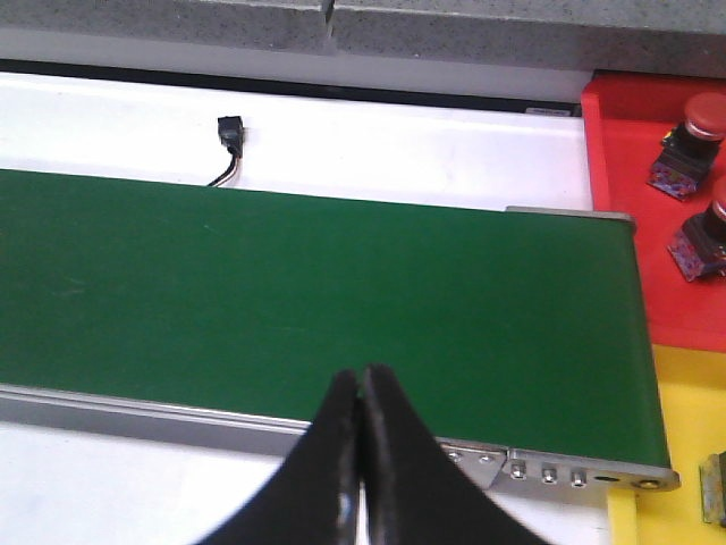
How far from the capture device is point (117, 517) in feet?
1.07

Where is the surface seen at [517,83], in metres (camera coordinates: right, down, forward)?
(0.136, -0.151, 0.482)

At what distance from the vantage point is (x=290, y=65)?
1.653ft

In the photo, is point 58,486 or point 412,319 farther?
point 58,486

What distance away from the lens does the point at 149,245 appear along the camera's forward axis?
0.35 m

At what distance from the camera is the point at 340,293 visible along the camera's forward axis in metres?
0.32

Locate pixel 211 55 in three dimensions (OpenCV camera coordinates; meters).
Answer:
(-0.134, -0.185, 0.509)

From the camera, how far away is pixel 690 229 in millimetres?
379

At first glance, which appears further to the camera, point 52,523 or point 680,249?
point 680,249

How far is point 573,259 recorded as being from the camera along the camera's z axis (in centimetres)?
32.9

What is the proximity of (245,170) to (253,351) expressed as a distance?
0.21m

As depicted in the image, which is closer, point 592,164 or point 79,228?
point 79,228

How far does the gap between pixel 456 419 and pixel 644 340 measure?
0.11 metres

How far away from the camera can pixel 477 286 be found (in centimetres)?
32.2

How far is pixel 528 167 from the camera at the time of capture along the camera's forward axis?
0.46m

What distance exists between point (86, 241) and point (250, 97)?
0.23 metres

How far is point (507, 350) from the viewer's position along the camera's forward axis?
29.9 centimetres

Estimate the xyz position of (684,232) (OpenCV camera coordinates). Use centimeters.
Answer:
(22.2, -1.9, 38.5)

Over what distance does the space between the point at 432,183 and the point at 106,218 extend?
0.804ft

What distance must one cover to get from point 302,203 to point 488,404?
168mm

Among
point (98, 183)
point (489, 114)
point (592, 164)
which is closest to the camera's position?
point (98, 183)

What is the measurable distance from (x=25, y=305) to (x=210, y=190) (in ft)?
0.42

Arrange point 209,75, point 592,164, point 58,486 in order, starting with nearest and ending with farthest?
1. point 58,486
2. point 592,164
3. point 209,75
